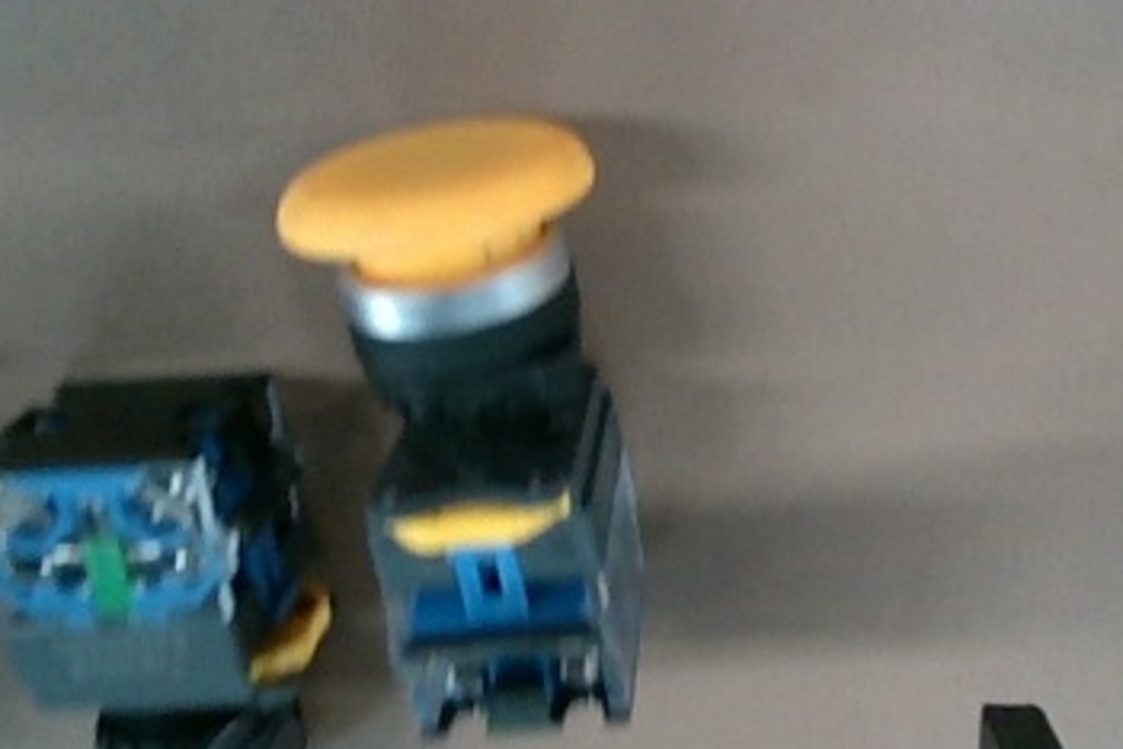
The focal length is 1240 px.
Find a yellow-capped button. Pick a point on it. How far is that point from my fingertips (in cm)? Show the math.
Where the fingertips would meet: pixel (645, 745), depth ≈ 16.4 cm
Yellow-capped button: pixel (427, 206), depth ≈ 14.5 cm
Forward = object depth - fingertip depth = 14.5 - 16.4 = -1.9 cm
Right of the fingertips ≈ -2.4 cm
Down from the fingertips ≈ -7.0 cm
Distance = √(forward² + right² + down²) = √((-1.9)² + (-2.4)² + (-7.0)²) = 7.6 cm
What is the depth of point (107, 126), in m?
0.170
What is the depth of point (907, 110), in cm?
16.9
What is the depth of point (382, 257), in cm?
14.5
